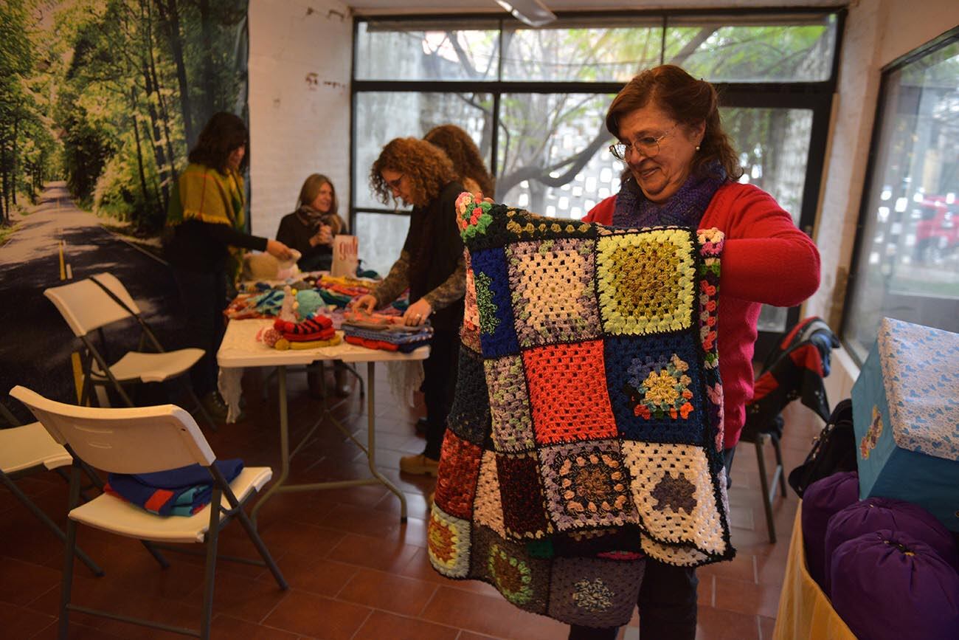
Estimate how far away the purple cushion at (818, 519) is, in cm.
144.6
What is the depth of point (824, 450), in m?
1.684
